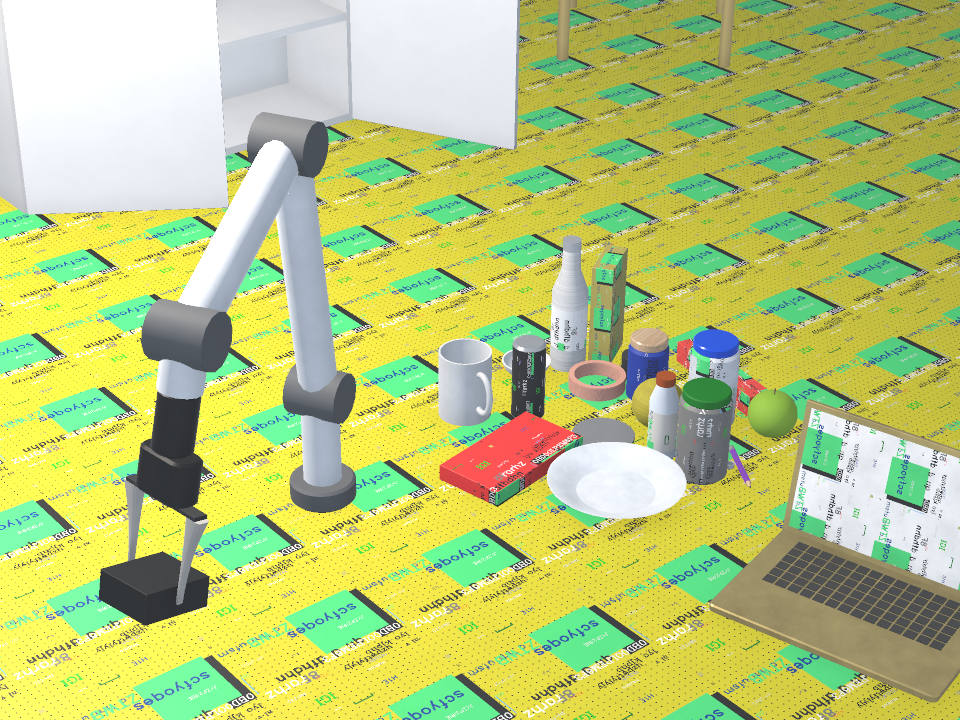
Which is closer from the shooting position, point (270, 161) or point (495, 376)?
point (270, 161)

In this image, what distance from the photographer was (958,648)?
241.5cm

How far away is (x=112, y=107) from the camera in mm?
3473

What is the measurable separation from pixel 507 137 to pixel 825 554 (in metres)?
1.528

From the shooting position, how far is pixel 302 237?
2.448 meters

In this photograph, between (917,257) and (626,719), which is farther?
(917,257)

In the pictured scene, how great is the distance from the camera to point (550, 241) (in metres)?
3.491

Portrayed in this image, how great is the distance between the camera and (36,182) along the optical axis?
353.2 centimetres

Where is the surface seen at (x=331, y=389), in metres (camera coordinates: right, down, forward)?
(-0.210, 0.042, 2.600)

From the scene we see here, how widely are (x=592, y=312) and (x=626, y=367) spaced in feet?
0.350

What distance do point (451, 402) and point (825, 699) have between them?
82.0 centimetres

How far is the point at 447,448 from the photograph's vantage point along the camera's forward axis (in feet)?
9.349

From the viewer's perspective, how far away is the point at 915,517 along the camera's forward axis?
2.523m

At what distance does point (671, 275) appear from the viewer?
3372 mm

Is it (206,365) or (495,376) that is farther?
(495,376)

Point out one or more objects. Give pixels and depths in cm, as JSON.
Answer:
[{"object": "mug", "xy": [465, 382], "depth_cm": 286.8}, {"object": "coaster", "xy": [604, 431], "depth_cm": 289.0}]

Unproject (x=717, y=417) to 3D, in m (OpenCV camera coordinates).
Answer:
(0.350, 0.085, 2.704)

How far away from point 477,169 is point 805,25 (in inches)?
48.01
